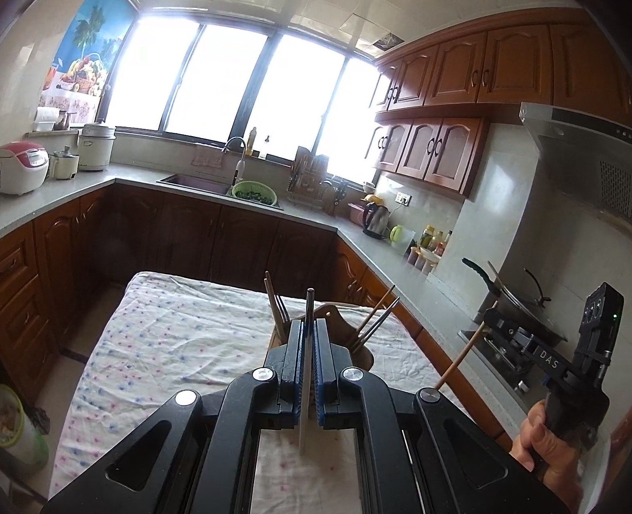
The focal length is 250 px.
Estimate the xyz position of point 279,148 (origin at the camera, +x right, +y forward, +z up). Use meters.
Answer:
(-0.294, 1.937, 0.907)

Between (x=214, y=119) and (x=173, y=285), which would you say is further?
(x=214, y=119)

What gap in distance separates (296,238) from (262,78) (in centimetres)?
142.0

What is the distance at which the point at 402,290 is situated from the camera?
3.022 feet

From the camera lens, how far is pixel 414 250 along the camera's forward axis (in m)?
1.333

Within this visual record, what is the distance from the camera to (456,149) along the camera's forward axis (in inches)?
41.77

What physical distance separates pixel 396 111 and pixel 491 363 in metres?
1.559

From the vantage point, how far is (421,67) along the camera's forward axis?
116.3 centimetres

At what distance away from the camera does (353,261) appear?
51.04 inches

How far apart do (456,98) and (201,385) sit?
4.735 ft

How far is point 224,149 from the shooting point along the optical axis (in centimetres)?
165.6

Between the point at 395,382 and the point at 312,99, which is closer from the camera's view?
the point at 395,382

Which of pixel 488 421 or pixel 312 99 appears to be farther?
pixel 312 99

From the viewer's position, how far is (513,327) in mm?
180

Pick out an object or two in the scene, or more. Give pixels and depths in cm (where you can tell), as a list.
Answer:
- cloth-covered tabletop [163,341]: 38.1 cm
- grey chopstick [306,378]
- wooden utensil holder [360,353]: 36.7 cm

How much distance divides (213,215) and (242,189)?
36.3cm

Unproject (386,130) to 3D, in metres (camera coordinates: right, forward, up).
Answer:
(0.549, 1.710, 0.973)

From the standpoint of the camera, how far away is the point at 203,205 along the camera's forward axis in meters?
1.285
